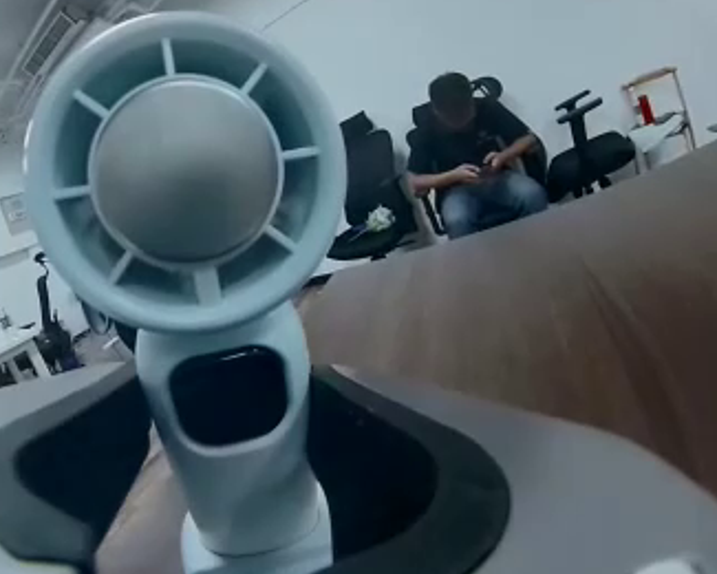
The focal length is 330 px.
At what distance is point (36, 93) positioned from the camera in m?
2.076

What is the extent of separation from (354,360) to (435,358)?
0.093 meters

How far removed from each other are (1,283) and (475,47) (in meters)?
5.336

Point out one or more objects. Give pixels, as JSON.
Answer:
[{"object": "fan", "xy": [184, 166]}]

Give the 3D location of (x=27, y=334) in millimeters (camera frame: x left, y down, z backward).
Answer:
(1491, 334, -1089)

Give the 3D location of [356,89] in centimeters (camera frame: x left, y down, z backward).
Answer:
(-6.2, -136.9, -215.3)

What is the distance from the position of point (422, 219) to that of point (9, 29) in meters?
4.084

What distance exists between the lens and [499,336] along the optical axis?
13.75 inches

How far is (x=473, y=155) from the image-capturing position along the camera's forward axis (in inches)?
62.93

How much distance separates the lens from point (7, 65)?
63.28 inches

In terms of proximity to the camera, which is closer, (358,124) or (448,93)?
(448,93)

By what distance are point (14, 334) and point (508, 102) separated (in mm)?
3143

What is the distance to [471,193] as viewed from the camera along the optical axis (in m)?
1.636

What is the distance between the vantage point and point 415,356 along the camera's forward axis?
37.2 cm

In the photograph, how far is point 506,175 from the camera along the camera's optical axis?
61.20 inches

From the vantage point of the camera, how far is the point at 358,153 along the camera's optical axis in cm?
221.5

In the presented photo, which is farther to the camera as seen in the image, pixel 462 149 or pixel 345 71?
pixel 345 71

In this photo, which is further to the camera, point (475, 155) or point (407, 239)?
point (407, 239)
